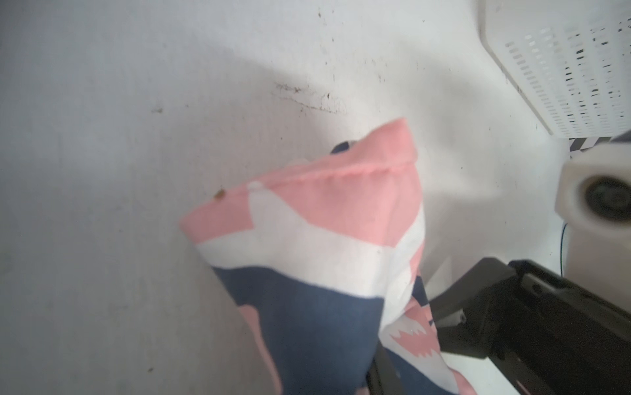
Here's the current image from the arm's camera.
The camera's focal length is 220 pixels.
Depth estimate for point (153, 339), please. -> 7.0 centimetres
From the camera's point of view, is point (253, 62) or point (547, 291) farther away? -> Point (547, 291)
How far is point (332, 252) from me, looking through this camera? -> 5.6 centimetres
